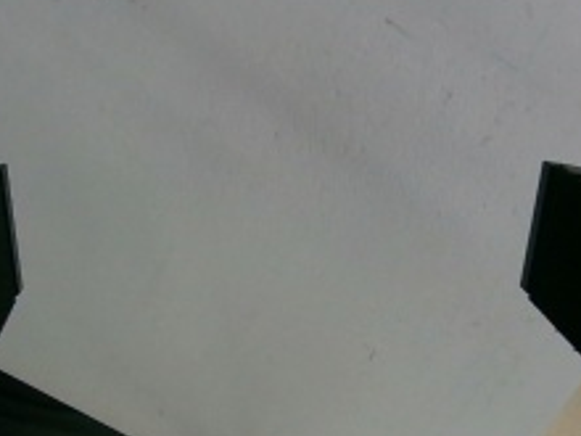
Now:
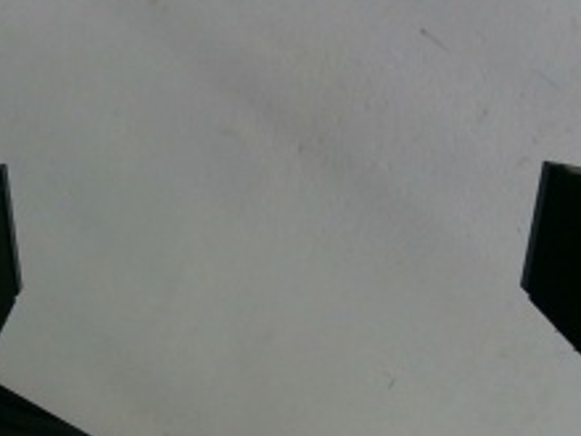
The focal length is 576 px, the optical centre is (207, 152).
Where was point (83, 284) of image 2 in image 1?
[76, 271]
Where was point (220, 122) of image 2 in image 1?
[200, 113]
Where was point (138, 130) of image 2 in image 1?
[123, 123]
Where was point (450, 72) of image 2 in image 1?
[415, 58]
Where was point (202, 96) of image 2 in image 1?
[182, 89]
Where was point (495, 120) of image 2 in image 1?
[459, 102]
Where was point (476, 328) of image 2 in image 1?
[450, 300]
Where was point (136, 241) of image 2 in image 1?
[125, 229]
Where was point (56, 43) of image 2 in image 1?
[43, 43]
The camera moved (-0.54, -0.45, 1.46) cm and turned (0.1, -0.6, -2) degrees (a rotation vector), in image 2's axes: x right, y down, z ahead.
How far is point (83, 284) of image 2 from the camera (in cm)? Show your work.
In image 1: (76, 271)
Lens distortion: small
Corrected for the turn = (76, 271) rotated by (-0.1, 0.6, 2) degrees = (78, 267)
Shift in y = 267 − 284 = -17 px
Pixels from centre = 267 − 152 = 115 px
Depth = (focal length × move down − pixels from centre × move ahead) ÷ shift = (576 × (-0.45) − 115 × 1.46) ÷ (-17) = (-259.2 − 167.9) ÷ (-17) = -427.1 ÷ (-17) = 25.1 cm
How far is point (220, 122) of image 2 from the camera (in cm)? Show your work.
In image 1: (200, 113)
Lens distortion: small
Corrected for the turn = (200, 113) rotated by (-0.1, 0.6, 2) degrees = (207, 114)
Shift in x = 207 − 220 = -13 px
Pixels from centre = 207 − 207 = 0 px
Depth = (focal length × move right − pixels from centre × move ahead) ÷ shift = (576 × (-0.54) − 0 × 1.46) ÷ (-13) = (-311.04 − 0) ÷ (-13) = -311.04 ÷ (-13) = 23.9 cm
